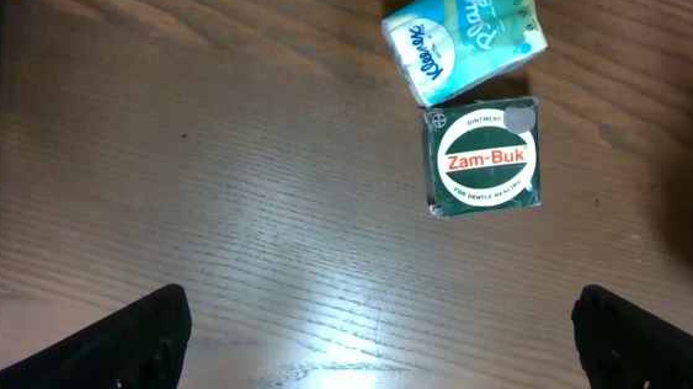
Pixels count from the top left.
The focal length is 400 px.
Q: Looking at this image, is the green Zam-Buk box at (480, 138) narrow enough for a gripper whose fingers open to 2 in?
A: No.
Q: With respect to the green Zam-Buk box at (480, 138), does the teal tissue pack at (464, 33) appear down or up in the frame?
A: up
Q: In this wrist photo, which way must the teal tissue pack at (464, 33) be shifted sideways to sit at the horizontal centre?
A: left
